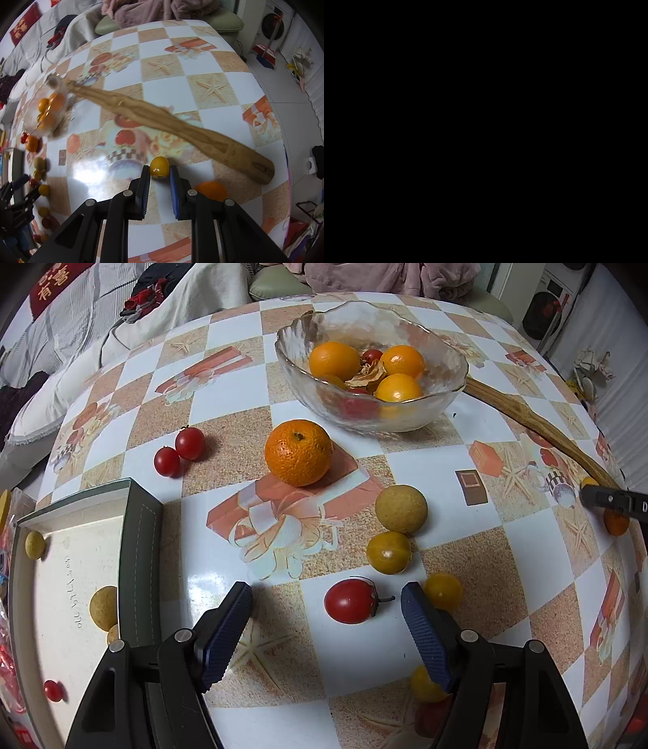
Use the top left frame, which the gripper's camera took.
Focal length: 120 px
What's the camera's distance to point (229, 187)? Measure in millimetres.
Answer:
Point (229, 187) sits about 118 millimetres away.
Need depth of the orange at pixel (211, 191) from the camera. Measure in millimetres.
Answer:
96 millimetres or so.
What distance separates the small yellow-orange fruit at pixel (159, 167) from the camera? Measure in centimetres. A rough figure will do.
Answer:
11 centimetres, roughly.
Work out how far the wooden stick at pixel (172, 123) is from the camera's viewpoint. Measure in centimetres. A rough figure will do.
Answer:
14 centimetres from the camera.
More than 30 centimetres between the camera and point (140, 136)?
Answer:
no
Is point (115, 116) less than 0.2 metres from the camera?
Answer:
yes
